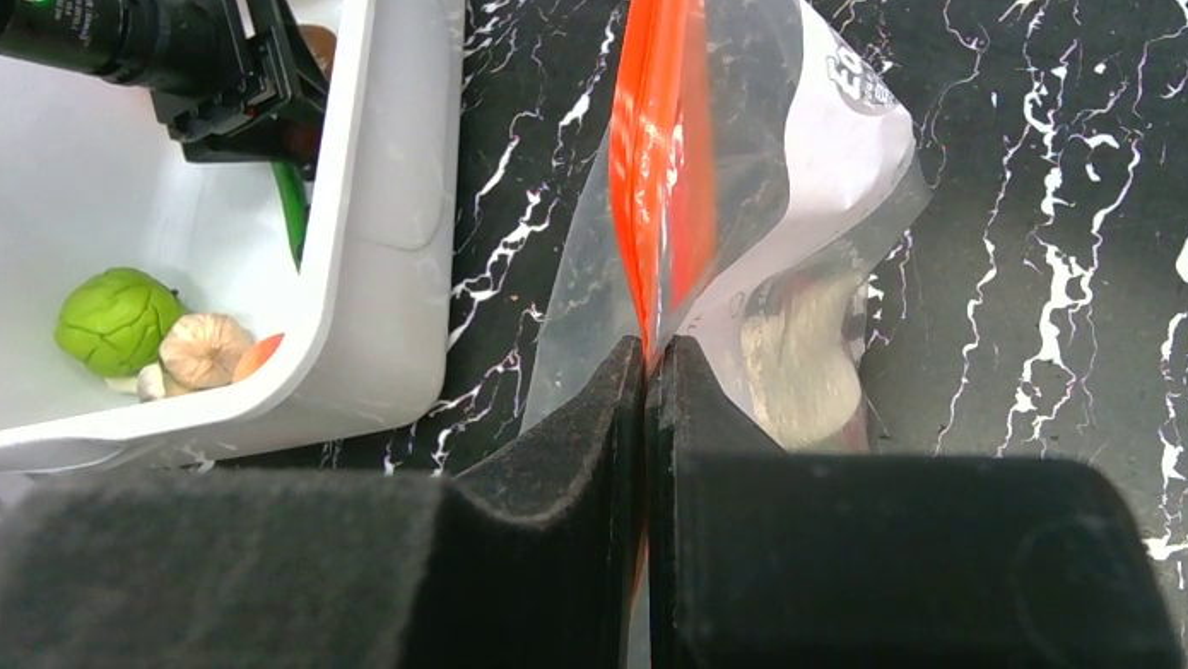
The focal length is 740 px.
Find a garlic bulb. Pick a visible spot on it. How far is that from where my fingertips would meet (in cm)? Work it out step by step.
Where the fingertips would meet: at (650, 351), depth ≈ 14.9 cm
Garlic bulb: at (204, 344), depth ≈ 46.0 cm
Ahead = object depth - fingertip depth = 46.0 - 14.9 = 31.1 cm
Right of the fingertips ≈ -29.7 cm
Down from the fingertips ≈ 3.2 cm
Total distance = sqrt(ahead^2 + right^2 + down^2) = sqrt(31.1^2 + (-29.7)^2 + 3.2^2) = 43.1 cm
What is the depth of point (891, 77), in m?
0.447
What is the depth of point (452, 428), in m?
0.435
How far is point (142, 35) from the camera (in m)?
0.392
